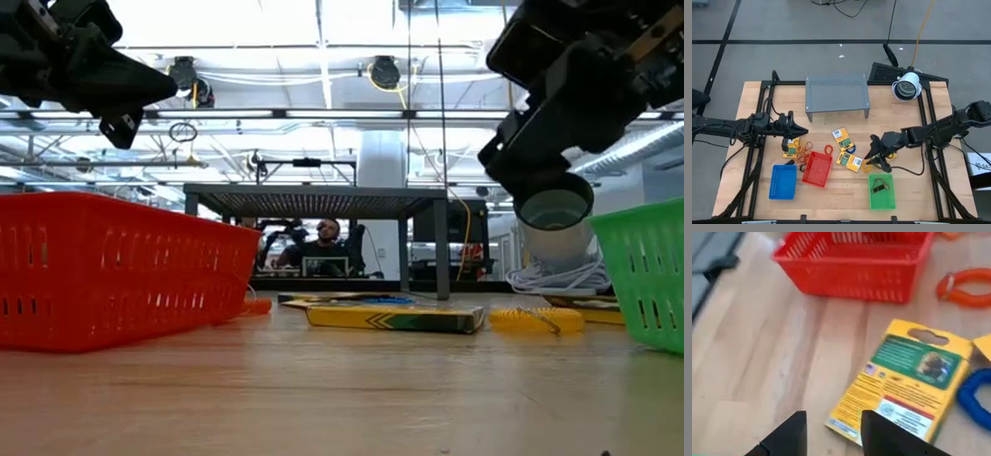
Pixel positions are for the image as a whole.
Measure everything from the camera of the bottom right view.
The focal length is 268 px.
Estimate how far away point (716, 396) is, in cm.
27.4
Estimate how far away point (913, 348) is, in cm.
21.7
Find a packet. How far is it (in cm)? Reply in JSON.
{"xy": [900, 391], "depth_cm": 20.0}
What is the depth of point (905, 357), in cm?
21.4
